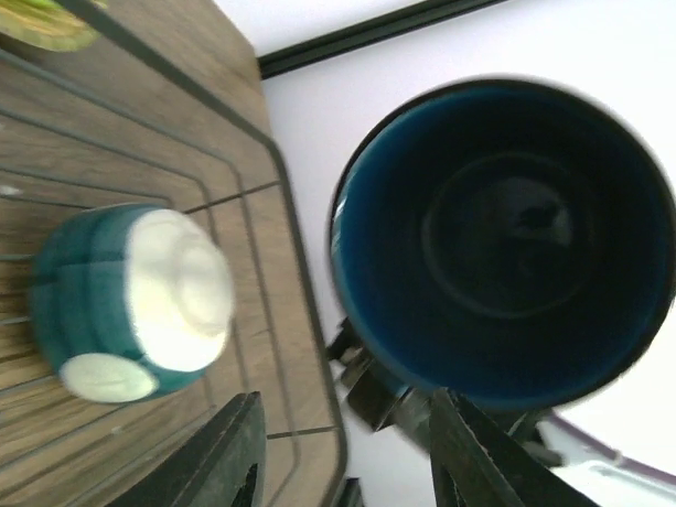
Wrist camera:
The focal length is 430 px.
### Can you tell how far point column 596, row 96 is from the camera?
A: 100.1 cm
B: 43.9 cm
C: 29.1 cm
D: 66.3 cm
D

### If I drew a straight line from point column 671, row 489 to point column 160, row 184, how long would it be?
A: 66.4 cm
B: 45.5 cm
B

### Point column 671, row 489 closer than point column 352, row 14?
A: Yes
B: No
A

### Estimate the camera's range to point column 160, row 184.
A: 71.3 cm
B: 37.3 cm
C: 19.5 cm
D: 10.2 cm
B

